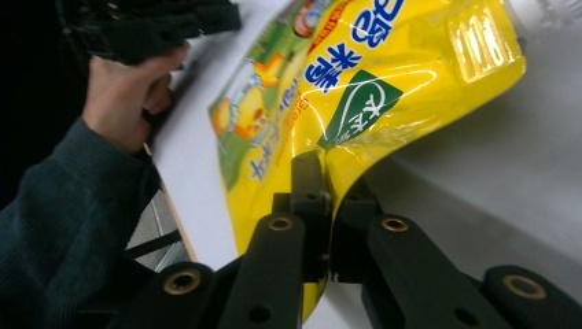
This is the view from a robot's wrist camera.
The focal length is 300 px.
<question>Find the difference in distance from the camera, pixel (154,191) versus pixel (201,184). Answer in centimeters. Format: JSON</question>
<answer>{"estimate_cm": 10.7}</answer>
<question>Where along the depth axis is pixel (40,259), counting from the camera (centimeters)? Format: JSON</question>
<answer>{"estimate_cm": 27.9}</answer>
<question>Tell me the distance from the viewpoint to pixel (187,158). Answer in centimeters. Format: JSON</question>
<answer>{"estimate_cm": 25.5}</answer>
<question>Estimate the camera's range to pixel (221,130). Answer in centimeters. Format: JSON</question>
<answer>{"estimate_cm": 22.2}</answer>
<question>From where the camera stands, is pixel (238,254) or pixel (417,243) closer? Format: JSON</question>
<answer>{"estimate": "pixel (417,243)"}</answer>
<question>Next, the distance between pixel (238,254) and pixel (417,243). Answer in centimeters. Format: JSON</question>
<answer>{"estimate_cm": 12.1}</answer>
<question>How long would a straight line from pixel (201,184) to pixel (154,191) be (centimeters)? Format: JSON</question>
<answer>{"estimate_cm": 13.7}</answer>
